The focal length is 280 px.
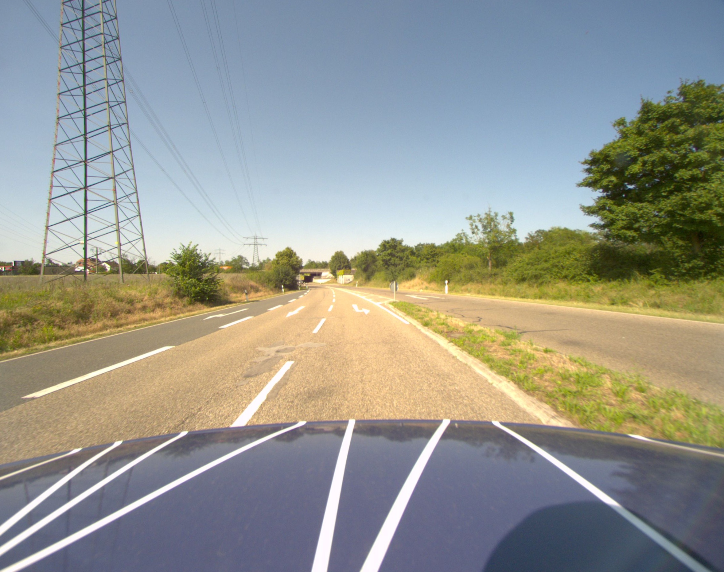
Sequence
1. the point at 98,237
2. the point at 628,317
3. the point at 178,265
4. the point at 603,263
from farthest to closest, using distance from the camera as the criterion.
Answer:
1. the point at 98,237
2. the point at 178,265
3. the point at 603,263
4. the point at 628,317

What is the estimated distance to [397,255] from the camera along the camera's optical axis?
4809 centimetres

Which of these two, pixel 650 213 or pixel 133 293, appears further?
pixel 133 293

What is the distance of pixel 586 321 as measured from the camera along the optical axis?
9963mm

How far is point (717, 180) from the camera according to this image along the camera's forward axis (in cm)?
1026

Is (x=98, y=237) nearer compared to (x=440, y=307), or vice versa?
(x=440, y=307)

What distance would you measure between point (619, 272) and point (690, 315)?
521 cm

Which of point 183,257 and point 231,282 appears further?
point 231,282

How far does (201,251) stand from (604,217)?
24.8m

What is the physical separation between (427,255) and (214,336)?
63218 millimetres

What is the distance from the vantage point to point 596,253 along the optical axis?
16.5 metres

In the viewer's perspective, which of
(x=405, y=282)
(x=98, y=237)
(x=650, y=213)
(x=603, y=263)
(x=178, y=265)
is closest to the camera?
(x=650, y=213)

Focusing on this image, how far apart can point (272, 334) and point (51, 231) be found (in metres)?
32.8

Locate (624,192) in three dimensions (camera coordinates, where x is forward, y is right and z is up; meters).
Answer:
(14.02, 12.77, 4.55)

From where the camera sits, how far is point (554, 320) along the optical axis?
10279 mm

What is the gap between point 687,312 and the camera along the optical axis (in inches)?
420

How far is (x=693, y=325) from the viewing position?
8804 mm

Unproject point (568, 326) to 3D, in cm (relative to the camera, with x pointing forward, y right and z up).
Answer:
(903, 645, -127)

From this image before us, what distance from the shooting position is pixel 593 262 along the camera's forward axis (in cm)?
1600

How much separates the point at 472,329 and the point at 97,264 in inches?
1634

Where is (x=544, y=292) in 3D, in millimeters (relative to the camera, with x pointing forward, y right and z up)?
(18021, 11444, -369)

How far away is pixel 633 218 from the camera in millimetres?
12158

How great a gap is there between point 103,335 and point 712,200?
23.0 m
